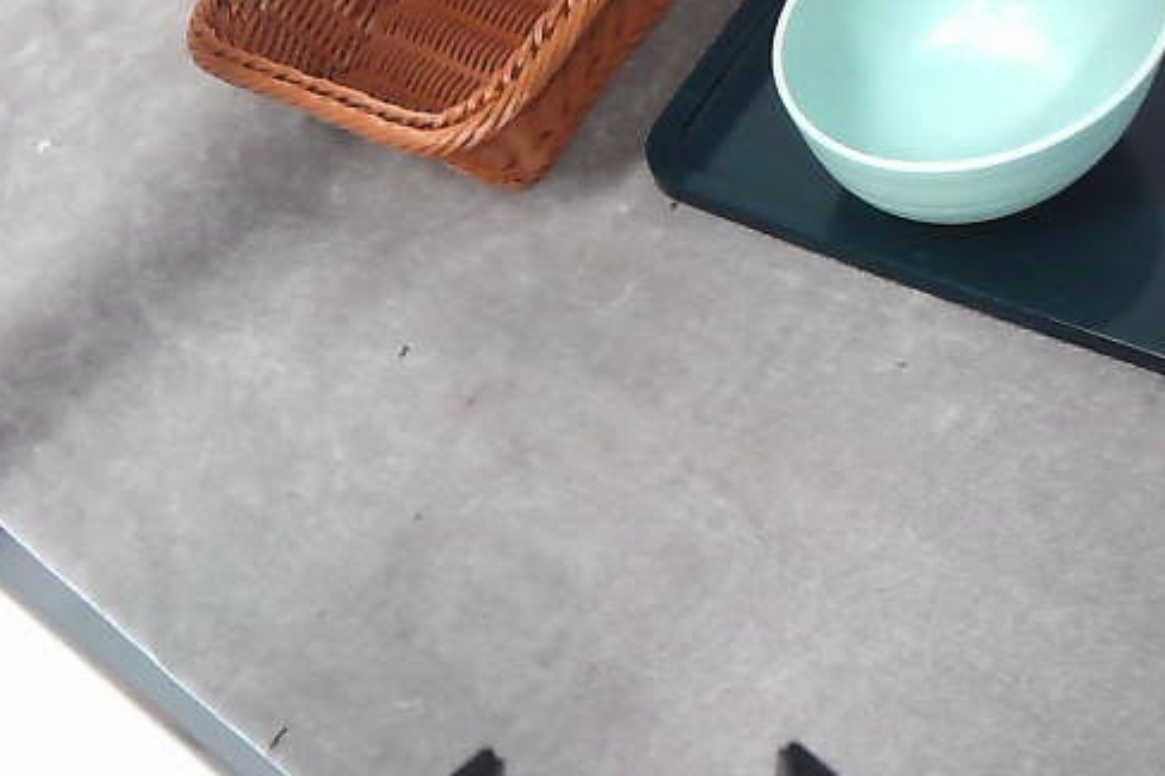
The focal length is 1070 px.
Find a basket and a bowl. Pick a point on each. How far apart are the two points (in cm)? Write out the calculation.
Basket: at (464, 60), depth ≈ 47.9 cm
Bowl: at (958, 84), depth ≈ 38.5 cm
Gap in the image plane ≈ 19.7 cm
Depth gap = 47.9 − 38.5 = 9.4 cm
Distance = √(gap in the image plane² + depth gap²) = √(19.7² + 9.4²) = 21.8 cm
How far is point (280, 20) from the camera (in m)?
0.49
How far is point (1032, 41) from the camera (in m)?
0.37
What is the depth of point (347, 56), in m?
0.51
